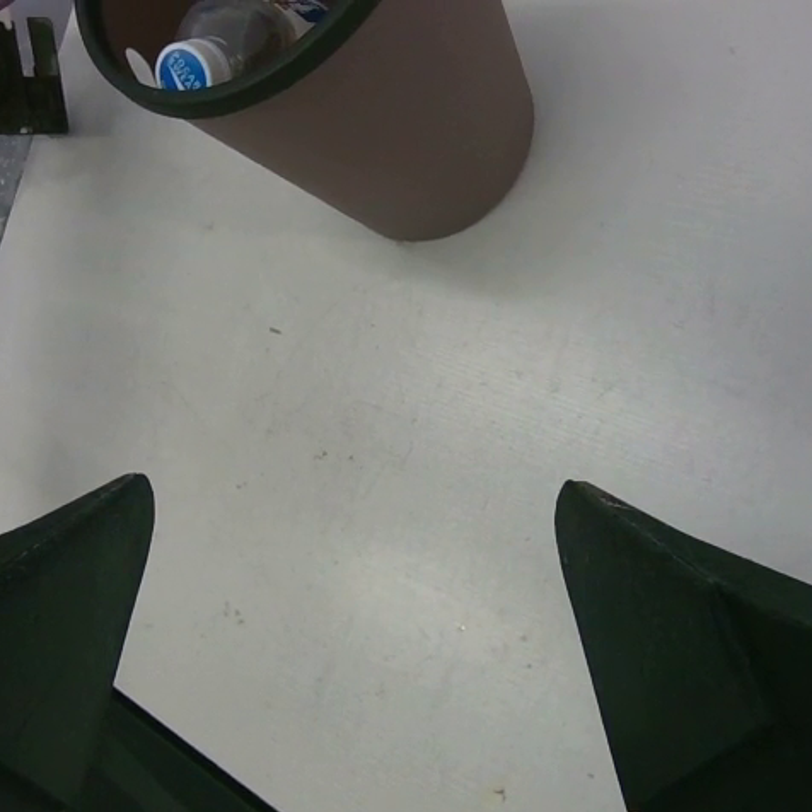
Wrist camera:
the blue label seen at <181, 72> left/right of gripper	left
the blue label seen at <181, 72> depth along approach from the jaw tips	23.0 cm
